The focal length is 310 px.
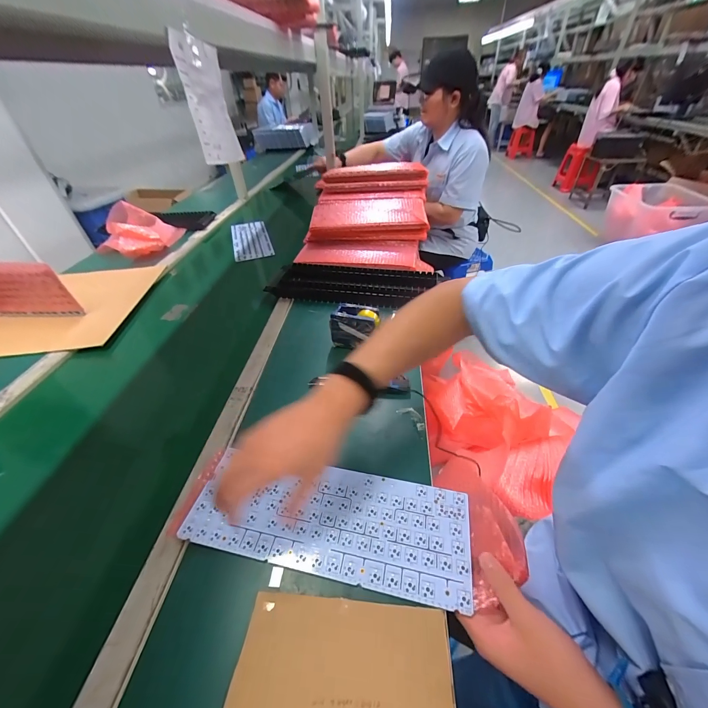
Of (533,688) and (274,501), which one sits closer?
(533,688)

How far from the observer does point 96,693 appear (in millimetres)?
285

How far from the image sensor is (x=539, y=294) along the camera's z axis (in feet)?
0.994

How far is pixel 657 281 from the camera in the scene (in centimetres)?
21.2

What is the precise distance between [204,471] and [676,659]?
0.504 m

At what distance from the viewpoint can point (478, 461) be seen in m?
0.983

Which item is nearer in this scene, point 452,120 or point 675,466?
point 675,466

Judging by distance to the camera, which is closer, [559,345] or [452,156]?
[559,345]

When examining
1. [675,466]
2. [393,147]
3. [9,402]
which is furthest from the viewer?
[393,147]

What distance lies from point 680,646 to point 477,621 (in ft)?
0.504

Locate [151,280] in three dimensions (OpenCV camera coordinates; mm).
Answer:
(-596, -216, 906)

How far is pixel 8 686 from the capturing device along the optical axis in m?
0.400

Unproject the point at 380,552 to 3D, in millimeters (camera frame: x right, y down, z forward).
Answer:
(31, 231, 357)

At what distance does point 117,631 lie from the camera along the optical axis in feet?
1.031

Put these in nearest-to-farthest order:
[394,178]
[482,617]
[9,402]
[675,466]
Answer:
[675,466] → [482,617] → [9,402] → [394,178]

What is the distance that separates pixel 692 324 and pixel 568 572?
27.4cm

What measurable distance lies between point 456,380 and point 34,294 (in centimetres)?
139.3

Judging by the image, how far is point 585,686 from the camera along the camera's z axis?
25.8cm

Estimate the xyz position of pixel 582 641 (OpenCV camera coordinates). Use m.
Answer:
(0.259, 0.325, 0.348)

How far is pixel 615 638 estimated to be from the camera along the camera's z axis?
0.298 meters

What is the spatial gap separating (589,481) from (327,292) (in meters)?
0.607

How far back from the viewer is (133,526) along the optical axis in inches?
25.18

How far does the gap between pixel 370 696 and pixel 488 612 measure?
0.135m
